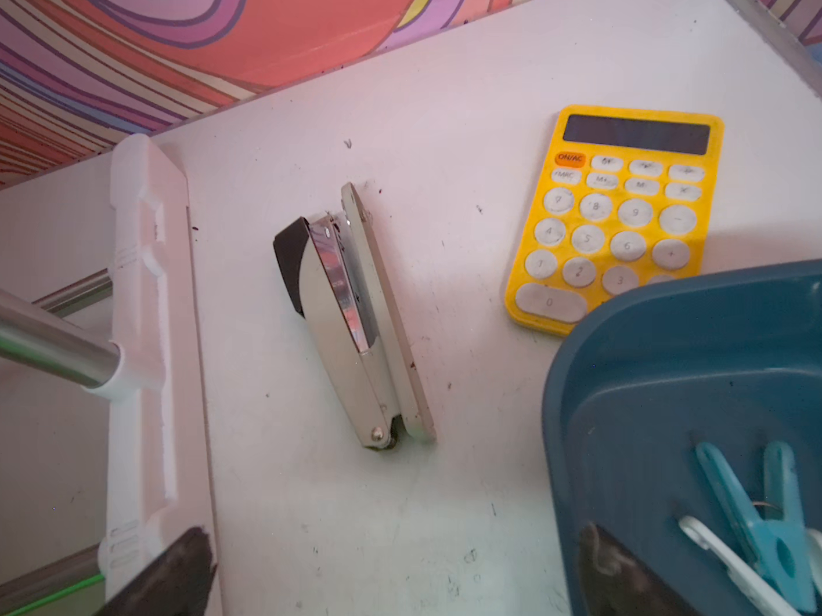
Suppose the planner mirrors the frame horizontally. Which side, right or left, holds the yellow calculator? left
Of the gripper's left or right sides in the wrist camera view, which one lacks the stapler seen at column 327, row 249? right
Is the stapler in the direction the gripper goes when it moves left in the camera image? yes
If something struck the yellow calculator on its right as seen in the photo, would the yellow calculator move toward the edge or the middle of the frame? the middle
